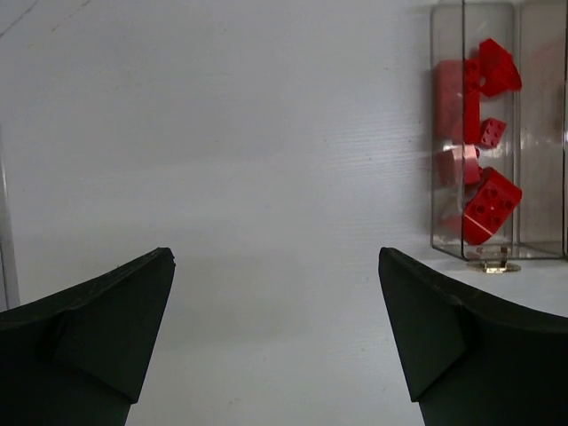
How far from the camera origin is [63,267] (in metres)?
0.332

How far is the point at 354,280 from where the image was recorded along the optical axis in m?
0.328

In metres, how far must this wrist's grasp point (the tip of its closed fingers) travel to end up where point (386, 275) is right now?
0.048

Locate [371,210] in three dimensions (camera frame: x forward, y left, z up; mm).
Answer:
(324, -79, 7)

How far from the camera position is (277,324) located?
332mm

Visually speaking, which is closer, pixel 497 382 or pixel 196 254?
pixel 497 382

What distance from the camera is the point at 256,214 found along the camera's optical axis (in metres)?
0.325

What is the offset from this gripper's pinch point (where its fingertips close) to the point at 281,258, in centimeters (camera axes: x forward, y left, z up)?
(17.8, -0.1, -2.2)

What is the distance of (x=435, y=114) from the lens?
1.028 ft

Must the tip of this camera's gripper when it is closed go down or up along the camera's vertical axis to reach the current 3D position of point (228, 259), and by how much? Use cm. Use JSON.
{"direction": "down", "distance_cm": 2.3}

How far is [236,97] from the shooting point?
31.9 cm

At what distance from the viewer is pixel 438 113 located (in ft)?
0.998

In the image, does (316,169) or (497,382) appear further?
(316,169)

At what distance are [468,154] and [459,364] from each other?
0.247 m

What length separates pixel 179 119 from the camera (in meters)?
0.321

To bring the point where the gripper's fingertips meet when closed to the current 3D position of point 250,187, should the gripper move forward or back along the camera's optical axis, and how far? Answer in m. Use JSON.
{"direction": "forward", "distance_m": 0.174}

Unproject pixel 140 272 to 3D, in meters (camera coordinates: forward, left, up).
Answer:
(0.120, 0.051, -0.019)

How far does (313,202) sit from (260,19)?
0.572 feet

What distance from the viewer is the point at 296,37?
314mm

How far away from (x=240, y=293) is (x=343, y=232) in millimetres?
113

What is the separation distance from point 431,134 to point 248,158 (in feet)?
0.561

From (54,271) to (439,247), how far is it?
36.8 centimetres

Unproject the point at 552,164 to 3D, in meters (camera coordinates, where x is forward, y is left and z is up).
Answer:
(0.318, -0.246, 0.049)

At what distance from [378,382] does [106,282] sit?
12.04 inches

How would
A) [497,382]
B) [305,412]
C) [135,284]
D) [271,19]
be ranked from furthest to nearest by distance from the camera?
[305,412]
[271,19]
[135,284]
[497,382]

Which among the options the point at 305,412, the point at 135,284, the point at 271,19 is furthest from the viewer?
the point at 305,412

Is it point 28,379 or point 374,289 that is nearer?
point 28,379
